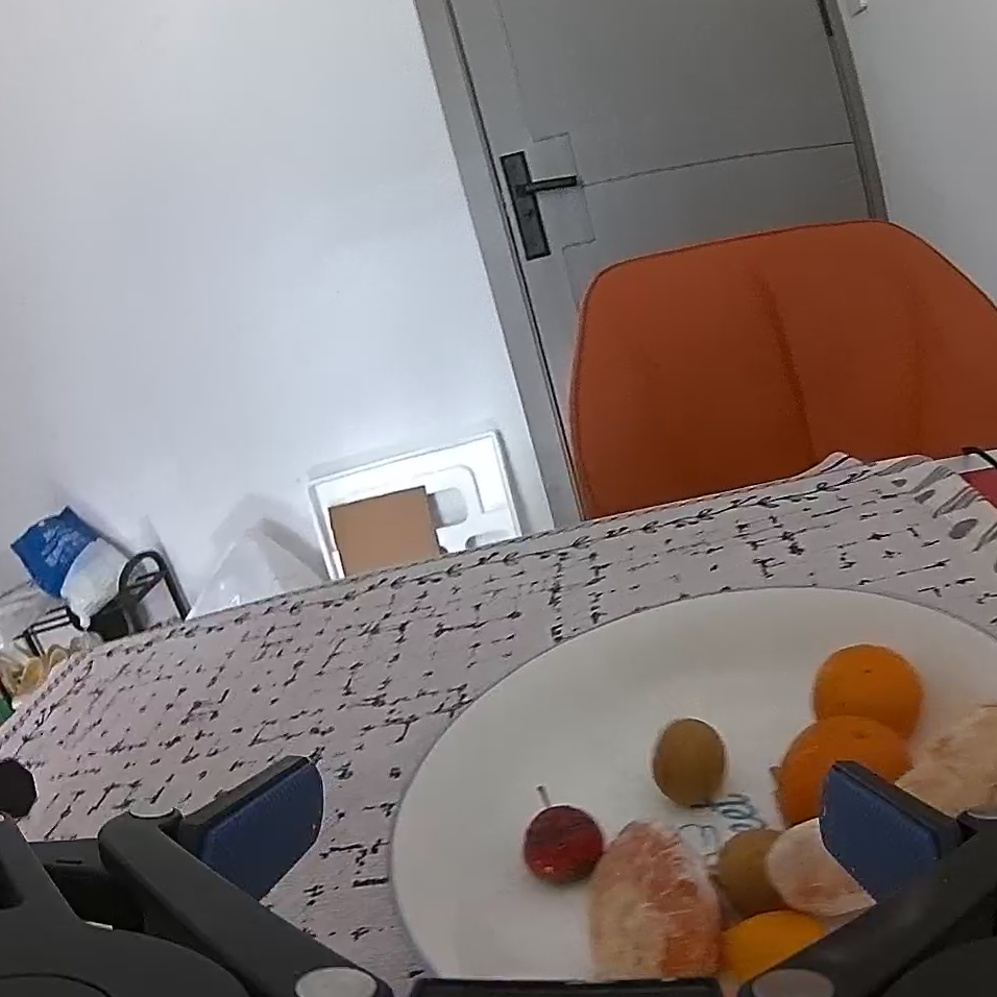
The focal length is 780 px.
Compare the depth of the white plate and the peeled pomelo segment at (651, 884); which is closer to the camera? Reply in plain English.
The peeled pomelo segment is nearer the lens.
What depth does the camera see the red fruit at? Reply in plain English.
Close to 22.9 cm.
For the red fruit, is its width over 1 cm? (yes/no)
Yes.
So how far is the red fruit at (564, 843) from the peeled pomelo segment at (651, 884)? Reply in plain English.
Best guess: 3.7 cm.
